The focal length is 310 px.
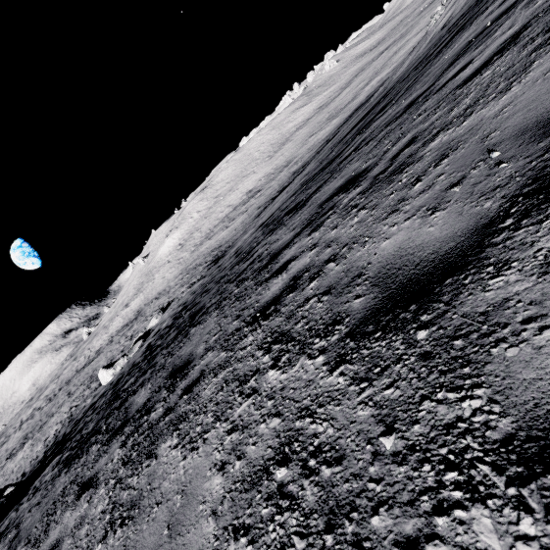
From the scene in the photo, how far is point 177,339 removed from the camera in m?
8.14

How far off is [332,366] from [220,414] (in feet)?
4.19

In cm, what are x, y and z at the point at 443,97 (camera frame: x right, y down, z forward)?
(241, -254, 443)

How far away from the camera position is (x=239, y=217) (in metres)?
43.7

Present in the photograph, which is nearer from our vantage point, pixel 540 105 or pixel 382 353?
pixel 382 353

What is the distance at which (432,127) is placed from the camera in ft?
12.3

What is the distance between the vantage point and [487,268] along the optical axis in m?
1.45

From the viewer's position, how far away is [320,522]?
3.96 feet

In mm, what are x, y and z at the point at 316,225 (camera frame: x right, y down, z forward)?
(646, -779, 4917)

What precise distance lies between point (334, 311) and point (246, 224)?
31.6 metres

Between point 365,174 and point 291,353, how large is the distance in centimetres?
351

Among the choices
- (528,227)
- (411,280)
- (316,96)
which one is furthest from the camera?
(316,96)

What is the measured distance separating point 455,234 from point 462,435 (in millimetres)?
1193

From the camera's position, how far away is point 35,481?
10681mm

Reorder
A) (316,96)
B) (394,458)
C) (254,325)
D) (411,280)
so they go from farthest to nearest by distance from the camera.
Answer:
(316,96)
(254,325)
(411,280)
(394,458)

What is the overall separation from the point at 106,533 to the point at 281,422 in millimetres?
2169

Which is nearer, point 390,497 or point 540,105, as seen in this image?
point 390,497

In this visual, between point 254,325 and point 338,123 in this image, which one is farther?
point 338,123

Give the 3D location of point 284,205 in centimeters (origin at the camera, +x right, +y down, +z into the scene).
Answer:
(40, -287, 1276)

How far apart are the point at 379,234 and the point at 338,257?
515mm

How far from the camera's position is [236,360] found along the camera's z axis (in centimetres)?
328

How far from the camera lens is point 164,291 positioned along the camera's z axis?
47024mm

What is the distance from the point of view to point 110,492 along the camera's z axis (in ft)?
11.3
